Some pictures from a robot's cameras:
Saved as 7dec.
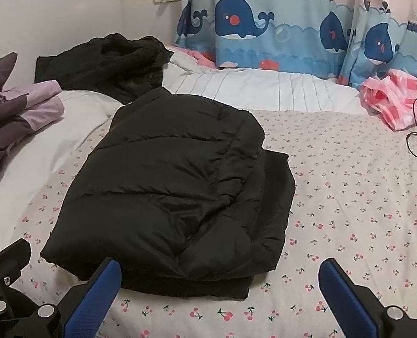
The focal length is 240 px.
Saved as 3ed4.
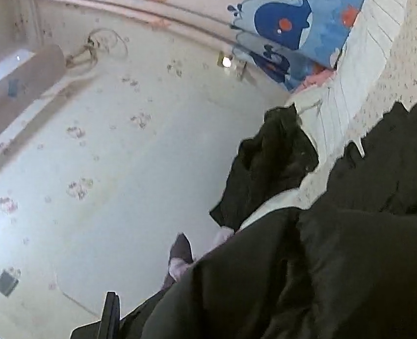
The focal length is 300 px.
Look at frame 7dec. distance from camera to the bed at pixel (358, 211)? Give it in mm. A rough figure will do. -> It's 405 mm away.
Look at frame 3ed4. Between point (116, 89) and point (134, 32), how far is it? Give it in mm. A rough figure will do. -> Around 392 mm.
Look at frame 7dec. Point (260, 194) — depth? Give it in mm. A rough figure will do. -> Somewhere near 349 mm.
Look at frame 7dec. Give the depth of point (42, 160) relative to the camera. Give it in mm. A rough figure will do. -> Around 466 mm.
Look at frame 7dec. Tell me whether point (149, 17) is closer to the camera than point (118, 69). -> no
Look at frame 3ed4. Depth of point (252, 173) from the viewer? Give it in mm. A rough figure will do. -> Point (252, 173) sits about 1173 mm away.
